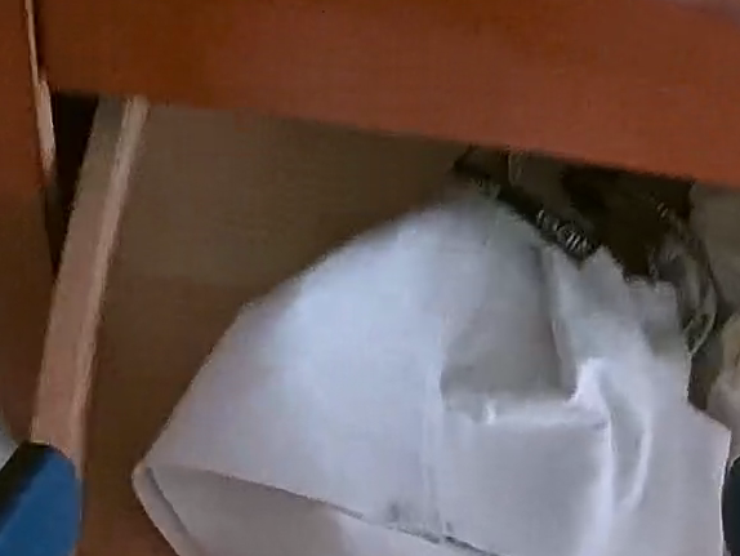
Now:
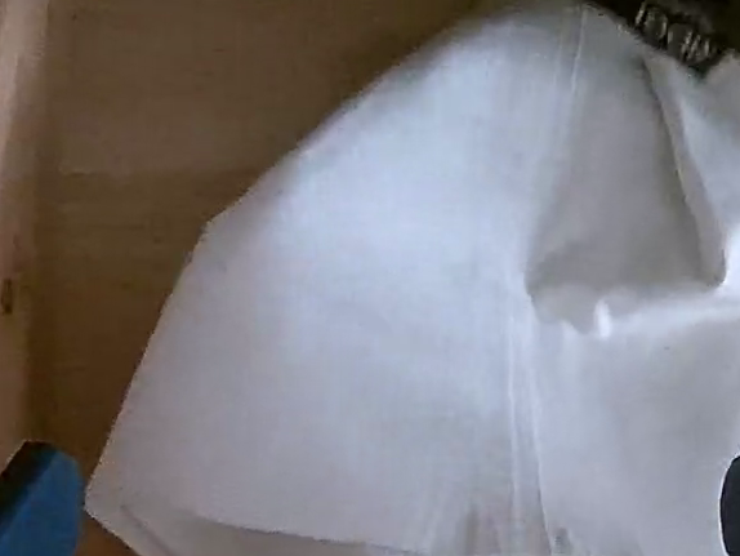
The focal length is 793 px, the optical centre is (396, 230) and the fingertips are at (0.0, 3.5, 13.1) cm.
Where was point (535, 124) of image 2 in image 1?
[457, 280]
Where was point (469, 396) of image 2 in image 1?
[399, 435]
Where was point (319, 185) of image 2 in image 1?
[312, 295]
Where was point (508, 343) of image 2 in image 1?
[425, 412]
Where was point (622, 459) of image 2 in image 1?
[495, 496]
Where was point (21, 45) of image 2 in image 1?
[126, 179]
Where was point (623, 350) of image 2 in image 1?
[501, 434]
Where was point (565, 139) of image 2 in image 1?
[476, 293]
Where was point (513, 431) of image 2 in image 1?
[424, 463]
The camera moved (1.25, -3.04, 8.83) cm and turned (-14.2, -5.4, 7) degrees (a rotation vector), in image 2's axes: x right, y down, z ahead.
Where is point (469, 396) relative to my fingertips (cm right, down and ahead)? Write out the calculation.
Same point in image 1: (399, 435)
Lens distortion: small
Corrected for the turn = (399, 435) rotated by (14.2, 5.4, -7) degrees = (485, 229)
Shift in y = 229 - 396 = -167 px
Pixels from centre = 229 - 230 = -1 px
Depth = (focal length * move down - pixels from centre * move ahead) / shift = (793 * (-3.04) - (-1) * 8.83) / (-167) = (-2410.72 - (-8.83)) / (-167) = -2401.89 / (-167) = 14.4 cm
Right of the camera = (x - centre x) * depth / focal length = (469 - 396) * 14.4 / 793 = 1.3 cm
Down from the camera = (y - centre y) * depth / focal length = (396 - 230) * 14.4 / 793 = 3.0 cm
From the fingertips = (right, down, depth) - fingertips = (1.3, 3.0, 14.4) - (0.0, 3.5, 13.1) = (1.3, -0.5, 1.3) cm
Between the fingers? maybe
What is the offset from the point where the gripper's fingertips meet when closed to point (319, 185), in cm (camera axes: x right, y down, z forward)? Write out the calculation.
Same point in image 1: (312, 295)
Lens distortion: small
Corrected for the turn = (312, 295) rotated by (14.2, 5.4, -7) degrees = (383, 103)
Shift in y = 103 - 185 = -82 px
Pixels from centre = 103 - 230 = -127 px
Depth = (focal length * move down - pixels from centre * move ahead) / shift = (793 * (-3.04) - (-127) * 8.83) / (-82) = (-2410.72 - (-1121.41)) / (-82) = -1289.31 / (-82) = 15.7 cm
Right of the camera = (x - centre x) * depth / focal length = (319 - 396) * 15.7 / 793 = -1.5 cm
Down from the camera = (y - centre y) * depth / focal length = (185 - 230) * 15.7 / 793 = -0.9 cm
From the fingertips = (right, down, depth) - fingertips = (-1.5, -0.9, 15.7) - (0.0, 3.5, 13.1) = (-1.5, -4.4, 2.6) cm
Between the fingers? no
